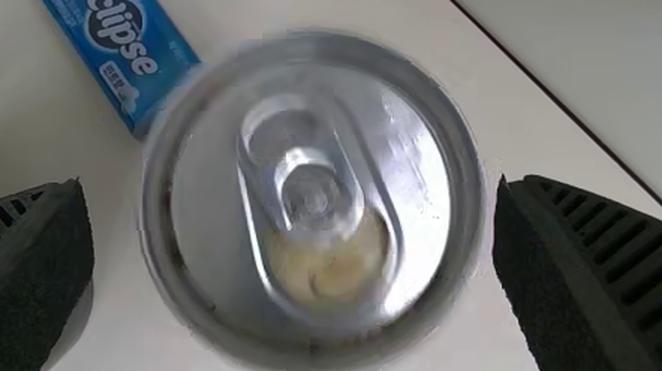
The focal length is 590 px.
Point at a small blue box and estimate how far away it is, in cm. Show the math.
Location: (117, 32)
Edges: (84, 60), (163, 8)
Apparent span = sqrt((163 - 84)^2 + (60 - 8)^2) = 95 px
True span: about 3.7 cm
Distance from the camera = focal length * true span / apparent span = 590 * 3.7 / 95 = 23.0 cm
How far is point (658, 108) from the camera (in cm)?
24.8
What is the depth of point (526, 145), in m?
0.256
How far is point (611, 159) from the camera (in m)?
0.258
